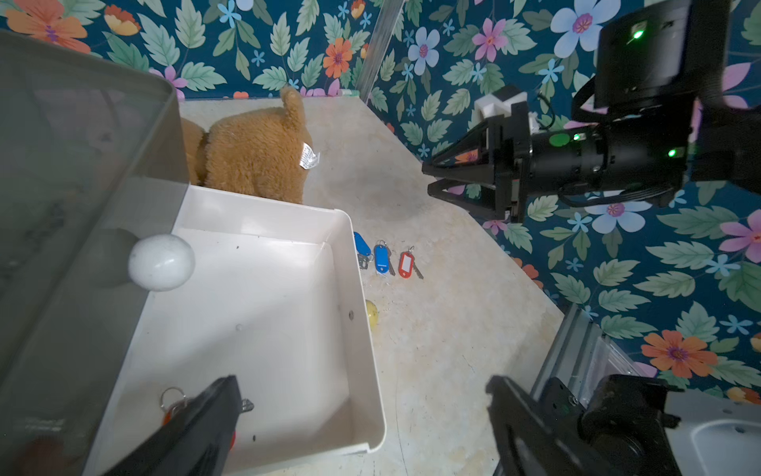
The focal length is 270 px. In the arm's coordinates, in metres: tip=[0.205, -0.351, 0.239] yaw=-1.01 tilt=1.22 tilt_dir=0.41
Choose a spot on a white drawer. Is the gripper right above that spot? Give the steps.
White drawer: pixel (366, 329)
Going straight down, the gripper lands at: (280, 453)
Offset right in the picture ≈ 0.041 m
Offset up in the picture ≈ 0.072 m
Picture right, in the arm's axes = (cos(yaw), sin(yaw)) = (cos(-1.01), sin(-1.01)) = (0.532, -0.847)
Picture up, in the arm's axes = (-sin(yaw), cos(yaw)) = (0.847, 0.532)
Move = offset right × picture right + offset up × picture up = 0.041 × (0.532, -0.847) + 0.072 × (0.847, 0.532) = (0.083, 0.004) m
Goal = tip + move = (0.205, -0.351) + (0.083, 0.004) = (0.288, -0.347) m
Distance to move = √(0.083² + 0.004²) = 0.083 m
Lined up (within 0.02 m)? 0.083 ≥ 0.02, so no
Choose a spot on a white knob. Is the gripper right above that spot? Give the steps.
White knob: pixel (161, 262)
Going straight down, the gripper lands at: (280, 453)
Offset right in the picture ≈ -0.095 m
Offset up in the picture ≈ 0.055 m
Picture right, in the arm's axes = (cos(yaw), sin(yaw)) = (cos(-1.01), sin(-1.01)) = (0.532, -0.847)
Picture up, in the arm's axes = (-sin(yaw), cos(yaw)) = (0.847, 0.532)
Move = offset right × picture right + offset up × picture up = -0.095 × (0.532, -0.847) + 0.055 × (0.847, 0.532) = (-0.004, 0.110) m
Goal = tip + move = (0.205, -0.351) + (-0.004, 0.110) = (0.201, -0.241) m
Distance to move = √((-0.004)² + 0.110²) = 0.110 m
Lined up (within 0.02 m)? 0.110 ≥ 0.02, so no
